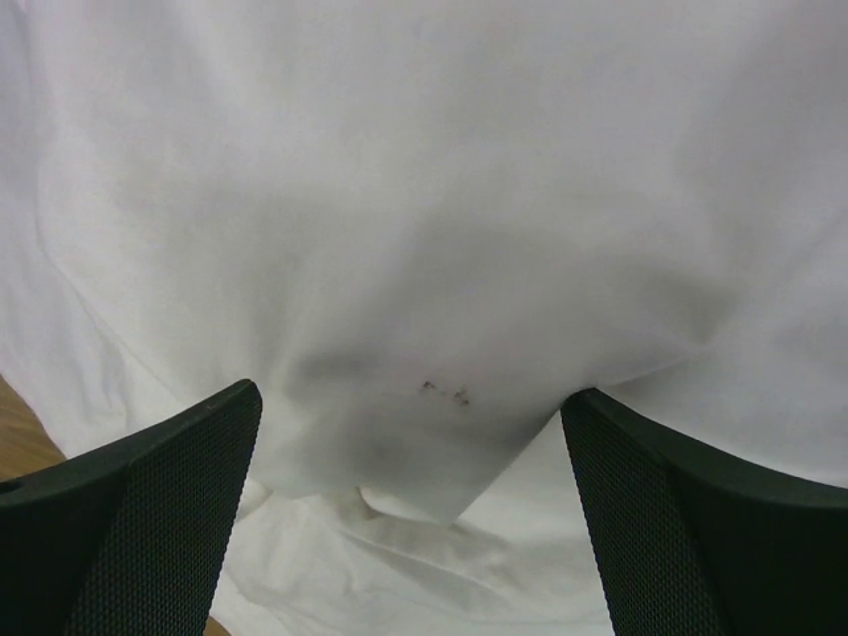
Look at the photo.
whats the distance gripper tips -> the white cloth at pixel (424, 160)
In cm, please. Tell me briefly.
Around 6.7 cm to the white cloth at pixel (424, 160).
